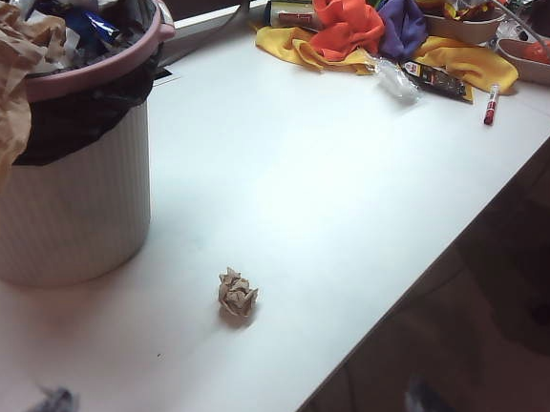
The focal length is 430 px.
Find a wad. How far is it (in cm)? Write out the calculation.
Position in the image: (239, 294)
Edges: (219, 281), (252, 309)
Size in pixels = sqrt((252 - 219)^2 + (309 - 281)^2) = 43 px
Actual size: about 4.7 cm
Depth = focal length * actual size / size in pixels = 430 * 4.7 / 43 = 47.0 cm
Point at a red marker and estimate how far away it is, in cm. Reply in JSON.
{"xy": [491, 104], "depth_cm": 85.2}
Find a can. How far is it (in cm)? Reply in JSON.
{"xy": [73, 195], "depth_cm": 37.8}
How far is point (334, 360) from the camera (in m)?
0.459
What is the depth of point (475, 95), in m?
0.896
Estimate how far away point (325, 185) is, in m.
0.646
